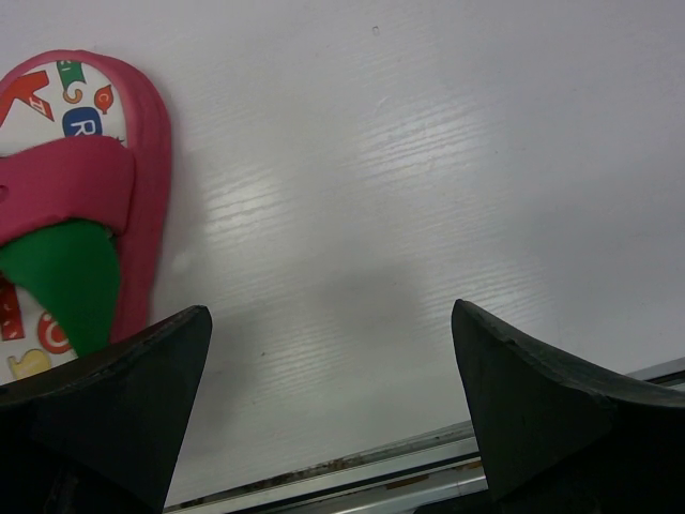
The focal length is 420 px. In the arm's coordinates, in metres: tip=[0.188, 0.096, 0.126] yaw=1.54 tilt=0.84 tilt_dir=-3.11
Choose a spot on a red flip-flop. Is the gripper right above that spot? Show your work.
Red flip-flop: at (84, 198)
Going straight down, the gripper lands at: (349, 286)
Offset right in the image ≈ -0.120 m
Offset up in the image ≈ 0.047 m
Image right, in the arm's axes = (cos(yaw), sin(yaw)) = (cos(1.54), sin(1.54)) = (0.031, 1.000)
Image up, in the arm's axes = (-sin(yaw), cos(yaw)) = (-1.000, 0.031)
Move = offset right * image right + offset up * image up = -0.120 * (0.031, 1.000) + 0.047 * (-1.000, 0.031) = (-0.051, -0.119) m
New position = tip + move = (0.188, 0.096) + (-0.051, -0.119) = (0.137, -0.023) m
Distance to move = sqrt((-0.051)^2 + (-0.119)^2) = 0.129 m
Lined up (within 0.02 m)? 0.129 >= 0.02, so no
